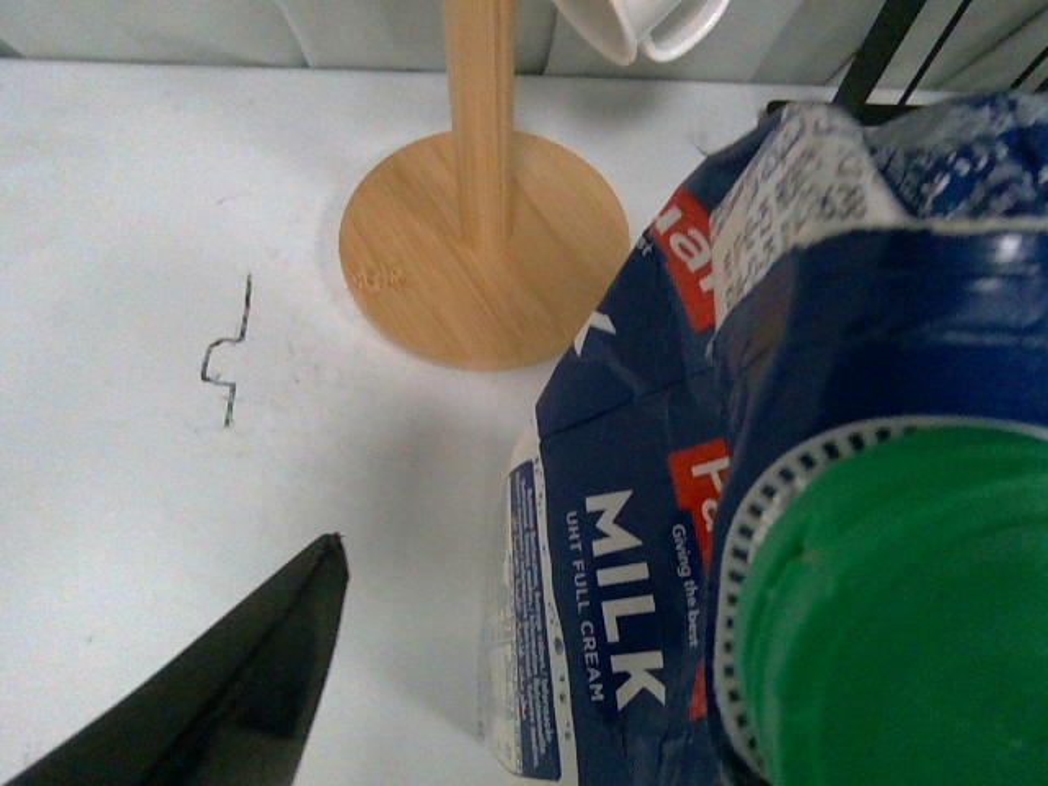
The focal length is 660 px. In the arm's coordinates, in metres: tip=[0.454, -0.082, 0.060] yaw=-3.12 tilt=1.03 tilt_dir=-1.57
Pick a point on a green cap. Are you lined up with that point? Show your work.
Green cap: at (893, 623)
Spot straight below the gripper: (559, 586)
Error right in the image: about 0.009 m
Error up in the image: about -0.023 m
Image right, in the arm's axes = (cos(yaw), sin(yaw)) = (cos(-3.12), sin(-3.12)) = (-1.000, -0.022)
Image up, in the arm's axes = (-sin(yaw), cos(yaw)) = (0.022, -1.000)
Move = error right * image right + error up * image up = 0.009 * (-1.000, -0.022) + (-0.023) * (0.022, -1.000) = (-0.010, 0.023) m
Goal = tip + move = (0.454, -0.082) + (-0.010, 0.023) = (0.444, -0.059) m
Length of the move = sqrt((-0.010)^2 + 0.023^2) = 0.025 m
Lined up (within 0.02 m)? 0.025 >= 0.02, so no
